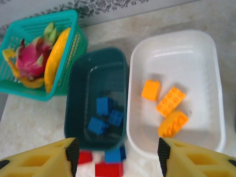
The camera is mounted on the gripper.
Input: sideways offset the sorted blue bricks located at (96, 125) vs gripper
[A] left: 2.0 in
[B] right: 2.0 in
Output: A
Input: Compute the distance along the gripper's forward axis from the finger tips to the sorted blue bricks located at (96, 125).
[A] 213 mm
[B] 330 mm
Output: A
